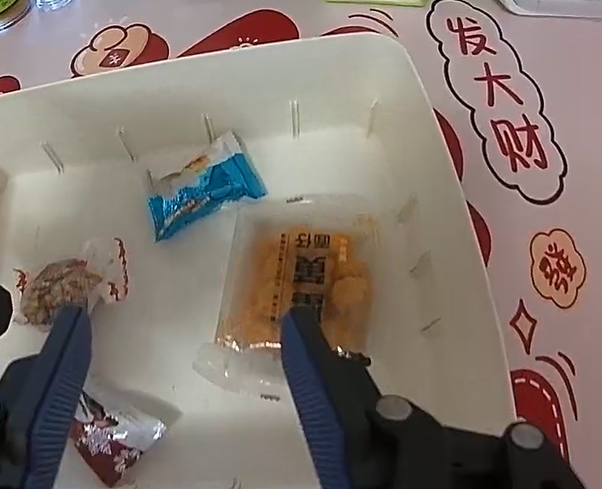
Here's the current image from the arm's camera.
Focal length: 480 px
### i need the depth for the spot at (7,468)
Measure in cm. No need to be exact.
6

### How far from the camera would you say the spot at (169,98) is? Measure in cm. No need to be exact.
28

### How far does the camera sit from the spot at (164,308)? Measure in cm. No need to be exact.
28

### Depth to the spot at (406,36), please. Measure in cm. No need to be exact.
38

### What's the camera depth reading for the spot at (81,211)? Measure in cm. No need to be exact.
31

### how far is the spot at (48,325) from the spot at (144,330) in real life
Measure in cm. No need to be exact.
7

